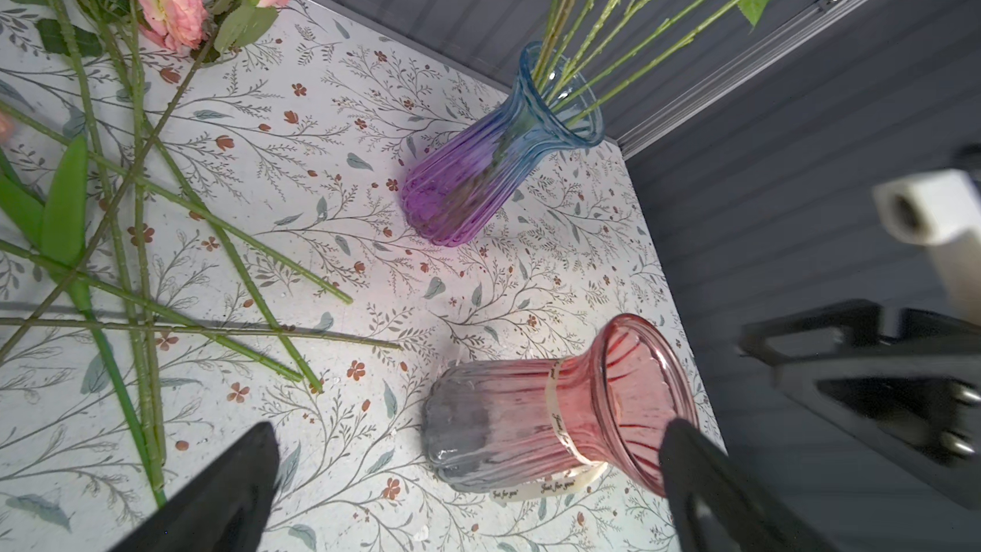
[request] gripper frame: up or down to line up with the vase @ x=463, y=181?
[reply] Down.
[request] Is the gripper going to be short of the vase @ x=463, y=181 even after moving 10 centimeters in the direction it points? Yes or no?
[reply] Yes.
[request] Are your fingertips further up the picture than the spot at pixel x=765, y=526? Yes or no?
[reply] Yes.
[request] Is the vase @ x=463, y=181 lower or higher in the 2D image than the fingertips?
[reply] Higher.
